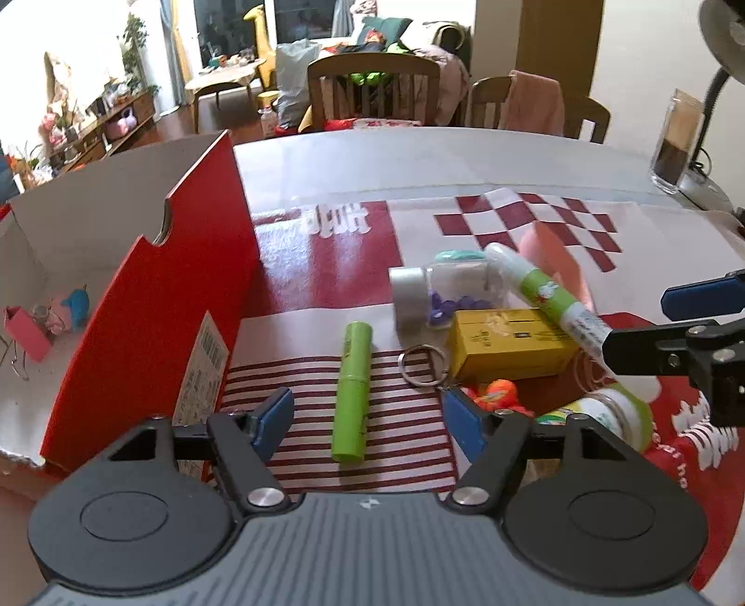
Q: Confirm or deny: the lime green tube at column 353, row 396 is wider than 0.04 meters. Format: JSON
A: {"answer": false}
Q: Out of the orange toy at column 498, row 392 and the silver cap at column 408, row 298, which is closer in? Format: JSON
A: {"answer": "orange toy"}
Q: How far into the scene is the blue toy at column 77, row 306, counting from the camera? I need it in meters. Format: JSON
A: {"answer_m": 0.209}
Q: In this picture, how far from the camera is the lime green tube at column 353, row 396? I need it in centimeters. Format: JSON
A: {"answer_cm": 17.3}
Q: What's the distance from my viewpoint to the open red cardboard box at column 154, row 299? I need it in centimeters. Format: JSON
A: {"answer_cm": 12.3}
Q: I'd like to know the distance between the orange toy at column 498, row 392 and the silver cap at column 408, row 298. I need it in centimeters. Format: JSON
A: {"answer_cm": 7.3}
